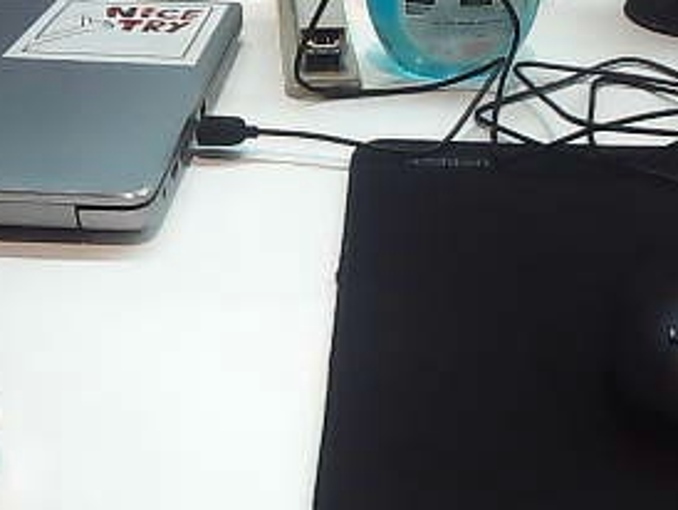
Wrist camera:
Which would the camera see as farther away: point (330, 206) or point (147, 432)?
Point (330, 206).
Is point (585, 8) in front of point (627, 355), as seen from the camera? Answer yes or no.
No.
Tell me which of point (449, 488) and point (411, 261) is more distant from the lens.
Point (411, 261).
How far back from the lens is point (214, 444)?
33 centimeters.
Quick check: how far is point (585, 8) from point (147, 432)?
44 centimeters.
